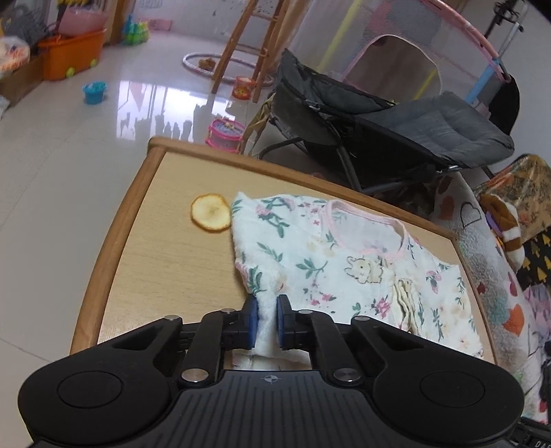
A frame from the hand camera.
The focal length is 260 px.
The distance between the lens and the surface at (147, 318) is 14.3 cm.
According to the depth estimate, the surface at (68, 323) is 46.1 cm from the camera.
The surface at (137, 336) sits 8.1 cm from the camera.
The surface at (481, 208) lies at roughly 86.4 cm from the camera.
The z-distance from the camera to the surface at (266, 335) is 14.0 cm.
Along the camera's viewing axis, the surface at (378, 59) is 94.2 cm out.
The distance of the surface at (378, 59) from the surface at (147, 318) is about 135.6 cm.
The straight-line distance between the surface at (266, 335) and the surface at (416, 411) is 10.5 cm.
